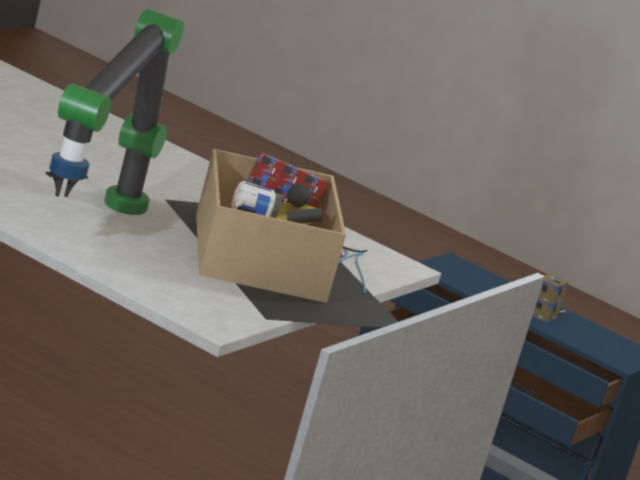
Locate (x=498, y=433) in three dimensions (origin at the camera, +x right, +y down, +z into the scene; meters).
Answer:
(0.537, 0.582, 6.664)

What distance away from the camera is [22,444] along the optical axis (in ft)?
20.051

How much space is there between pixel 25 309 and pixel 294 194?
6.507ft

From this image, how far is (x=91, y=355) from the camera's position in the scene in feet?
22.233

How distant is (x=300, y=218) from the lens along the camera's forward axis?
5.099 metres

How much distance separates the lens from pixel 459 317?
497.6cm

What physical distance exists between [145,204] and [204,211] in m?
0.160

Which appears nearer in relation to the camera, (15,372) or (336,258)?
(336,258)

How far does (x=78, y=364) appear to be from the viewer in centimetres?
669.2

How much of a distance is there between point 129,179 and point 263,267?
44.6cm

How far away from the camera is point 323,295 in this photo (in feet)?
16.557

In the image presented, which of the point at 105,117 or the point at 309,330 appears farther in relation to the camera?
the point at 309,330

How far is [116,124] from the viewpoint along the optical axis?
5853 mm

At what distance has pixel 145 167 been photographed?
5.242 metres

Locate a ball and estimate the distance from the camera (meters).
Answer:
[298, 195], 5.213 meters

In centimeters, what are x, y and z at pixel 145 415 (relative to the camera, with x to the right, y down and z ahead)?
(-51.1, 51.4, 648.4)

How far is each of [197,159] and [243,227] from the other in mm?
820

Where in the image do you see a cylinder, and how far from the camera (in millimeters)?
[304, 215], 5098 millimeters
